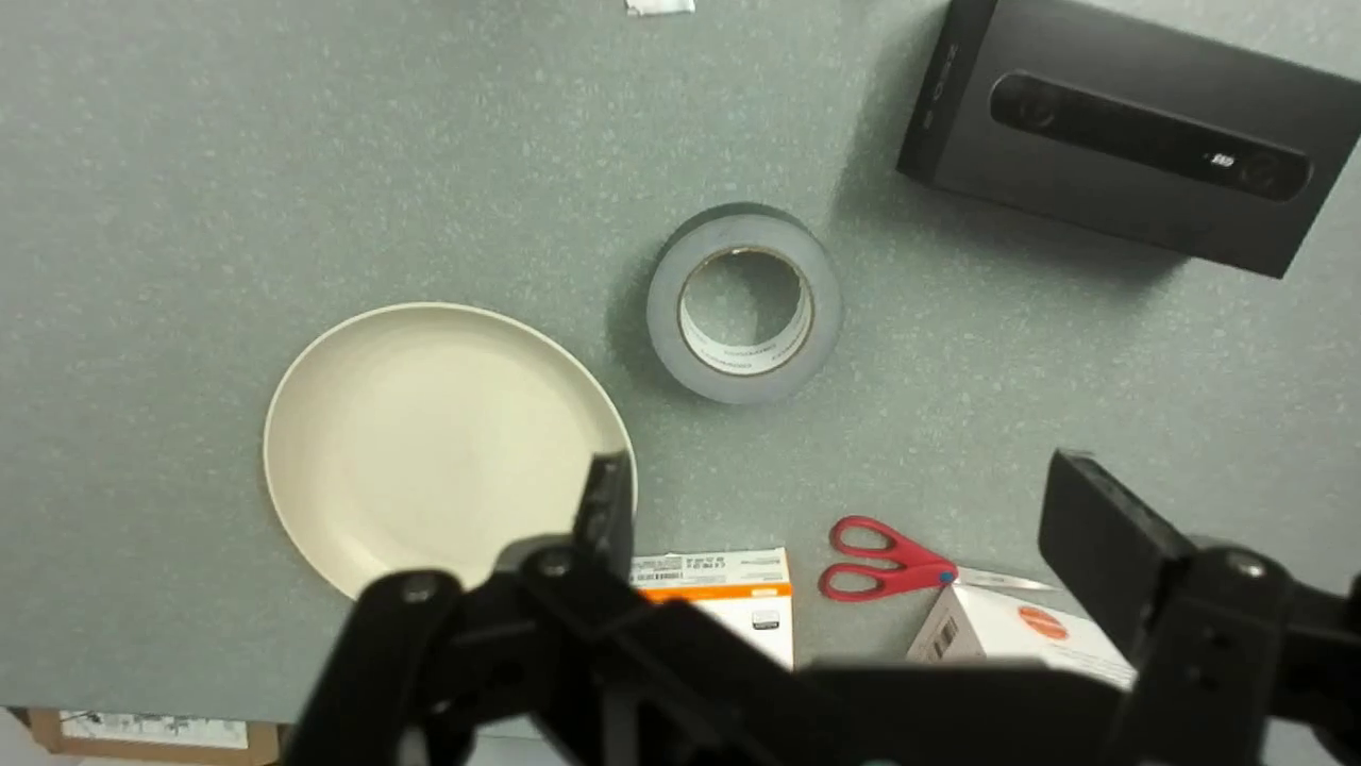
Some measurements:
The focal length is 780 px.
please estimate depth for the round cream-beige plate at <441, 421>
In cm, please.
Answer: 54.0 centimetres
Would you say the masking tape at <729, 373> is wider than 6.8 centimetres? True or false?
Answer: true
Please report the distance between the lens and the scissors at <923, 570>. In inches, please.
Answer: 22.3 inches
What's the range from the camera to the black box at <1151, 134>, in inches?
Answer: 15.3 inches
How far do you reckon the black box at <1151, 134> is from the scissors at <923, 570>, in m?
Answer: 0.319 metres
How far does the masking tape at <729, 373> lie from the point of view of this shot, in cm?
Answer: 47.6 centimetres
